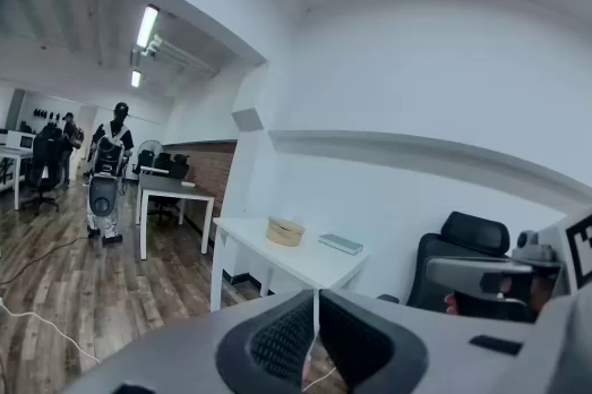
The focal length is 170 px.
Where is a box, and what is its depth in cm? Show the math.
Position in the image: (285, 232)
Endpoints: (267, 229), (302, 236)
Apparent span = √((302 - 267)² + (236 - 229)²) = 36 px
True span ≈ 18.2 cm
Distance = focal length · true span / apparent span = 170 · 18.2 / 36 = 85.9 cm
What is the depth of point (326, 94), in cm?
112.5
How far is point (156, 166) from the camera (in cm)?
319.0
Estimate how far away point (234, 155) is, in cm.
161.6
